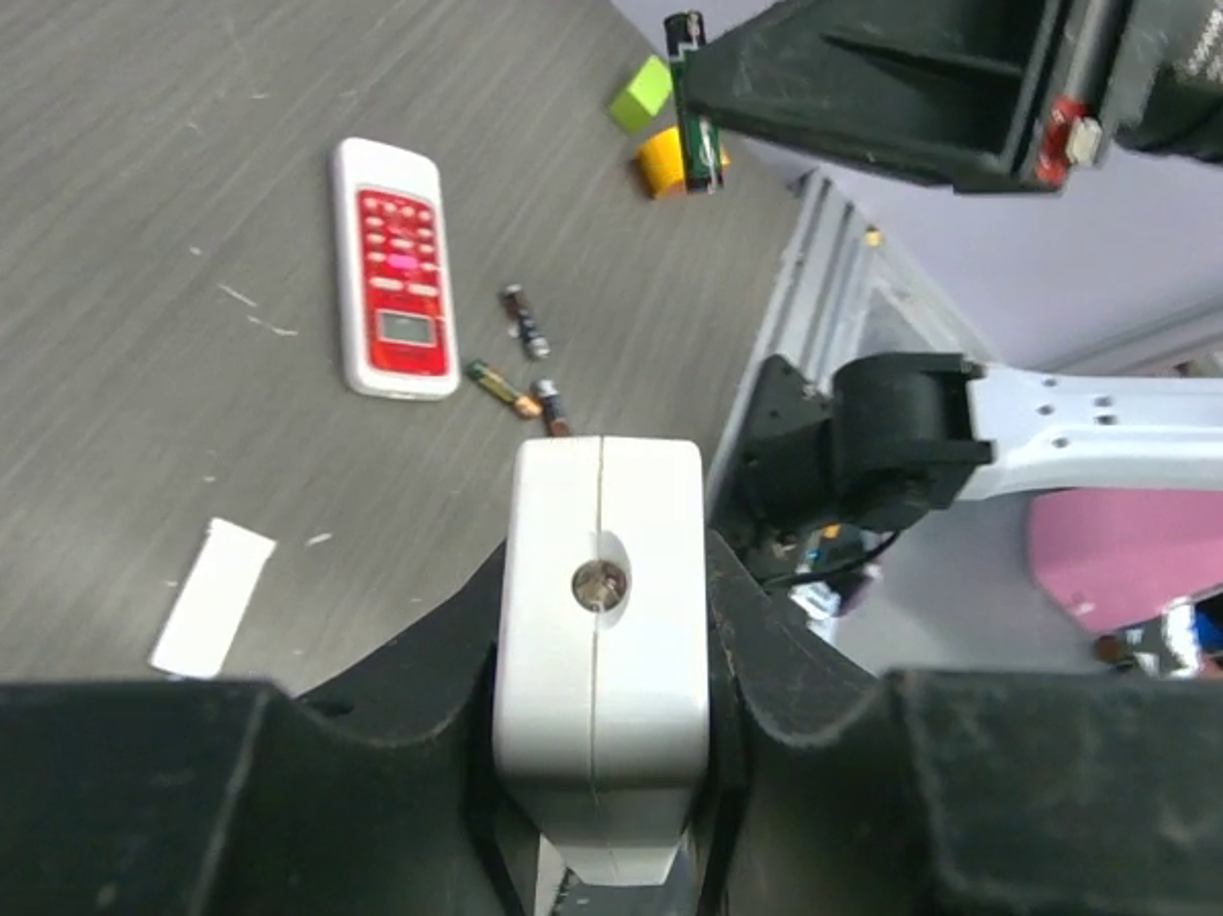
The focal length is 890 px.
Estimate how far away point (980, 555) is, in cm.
71.3
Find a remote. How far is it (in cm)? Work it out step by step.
Location: (393, 262)
Edge pixels: (338, 273), (446, 263)
Apparent size = sqrt((446 - 338)**2 + (273 - 263)**2) = 108 px
Physical size ~ 5.5 cm
Distance from the camera = focal length * physical size / apparent size = 890 * 5.5 / 108 = 45.3 cm
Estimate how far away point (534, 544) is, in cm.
8.6
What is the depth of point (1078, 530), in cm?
74.3
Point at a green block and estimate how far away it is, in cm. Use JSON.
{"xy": [647, 93], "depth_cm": 59.0}
